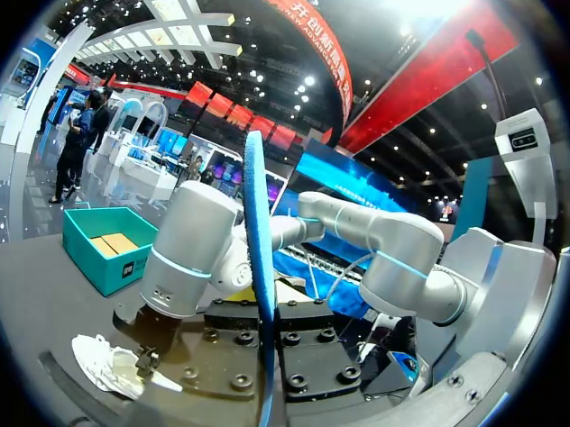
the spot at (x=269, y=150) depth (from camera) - 255.2 inches
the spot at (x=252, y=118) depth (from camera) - 250.3 inches
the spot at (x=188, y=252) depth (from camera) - 8.2 inches
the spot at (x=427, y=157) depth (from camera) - 186.0 inches
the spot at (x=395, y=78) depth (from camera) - 102.5 inches
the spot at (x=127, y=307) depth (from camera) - 14.1 inches
